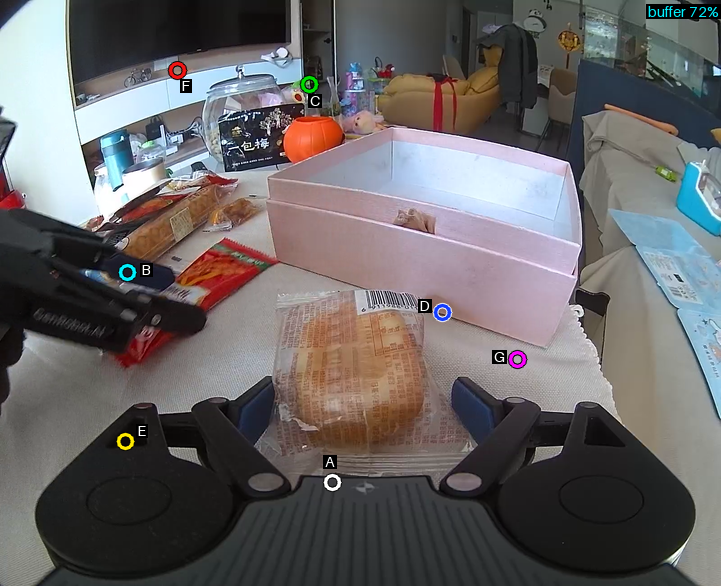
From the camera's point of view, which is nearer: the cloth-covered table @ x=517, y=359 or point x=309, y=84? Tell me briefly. The cloth-covered table @ x=517, y=359 is nearer the lens.
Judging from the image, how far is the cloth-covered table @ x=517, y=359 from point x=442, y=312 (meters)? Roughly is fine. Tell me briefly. Close to 0.05 meters.
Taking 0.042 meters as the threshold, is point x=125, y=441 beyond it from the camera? yes
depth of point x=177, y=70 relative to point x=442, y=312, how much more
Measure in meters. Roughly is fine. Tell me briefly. Depth difference is 1.22 meters.
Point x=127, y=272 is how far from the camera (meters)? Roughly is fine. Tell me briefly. Around 0.16 meters.
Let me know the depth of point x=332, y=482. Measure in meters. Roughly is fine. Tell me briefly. Depth: 0.06 meters.
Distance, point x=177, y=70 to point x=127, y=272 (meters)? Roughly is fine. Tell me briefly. Roughly 2.12 meters.
